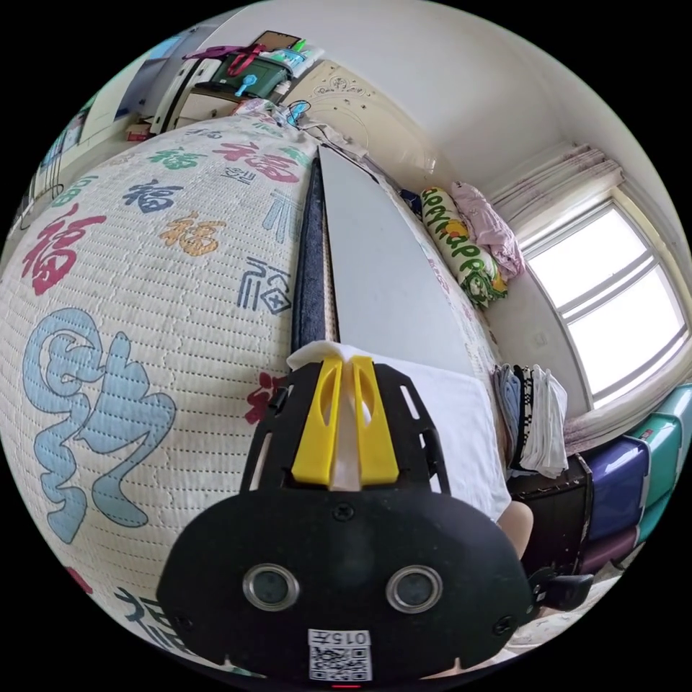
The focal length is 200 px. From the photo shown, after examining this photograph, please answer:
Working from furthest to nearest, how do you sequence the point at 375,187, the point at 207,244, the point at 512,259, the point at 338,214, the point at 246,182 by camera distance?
the point at 512,259, the point at 375,187, the point at 338,214, the point at 246,182, the point at 207,244

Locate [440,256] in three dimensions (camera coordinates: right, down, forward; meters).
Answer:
(1.012, -1.068, 1.934)

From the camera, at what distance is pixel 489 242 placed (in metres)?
1.651

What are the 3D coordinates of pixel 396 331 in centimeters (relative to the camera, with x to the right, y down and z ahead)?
(12.4, -5.9, 51.3)

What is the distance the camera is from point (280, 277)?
365 millimetres

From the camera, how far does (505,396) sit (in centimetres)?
106.5

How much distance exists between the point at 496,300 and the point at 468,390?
2.383m

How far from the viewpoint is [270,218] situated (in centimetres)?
41.6

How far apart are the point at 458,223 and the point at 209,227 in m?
2.576

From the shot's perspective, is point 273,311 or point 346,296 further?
point 346,296

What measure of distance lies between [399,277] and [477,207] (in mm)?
2200

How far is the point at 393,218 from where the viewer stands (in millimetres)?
1101

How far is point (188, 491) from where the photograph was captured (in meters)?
0.159

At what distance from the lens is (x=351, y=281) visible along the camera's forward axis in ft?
1.559

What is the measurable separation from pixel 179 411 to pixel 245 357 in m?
0.118

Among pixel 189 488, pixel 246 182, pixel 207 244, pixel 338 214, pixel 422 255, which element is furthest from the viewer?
pixel 422 255

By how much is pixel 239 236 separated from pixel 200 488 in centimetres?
42.7

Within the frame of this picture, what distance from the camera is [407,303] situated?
0.631m

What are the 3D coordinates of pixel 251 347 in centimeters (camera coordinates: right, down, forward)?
(-14.4, -1.1, 28.4)

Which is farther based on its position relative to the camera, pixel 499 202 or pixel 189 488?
pixel 499 202

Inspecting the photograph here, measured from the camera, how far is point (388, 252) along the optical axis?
0.727m

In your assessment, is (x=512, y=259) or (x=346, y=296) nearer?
(x=346, y=296)

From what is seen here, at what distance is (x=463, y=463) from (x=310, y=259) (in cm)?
67.3
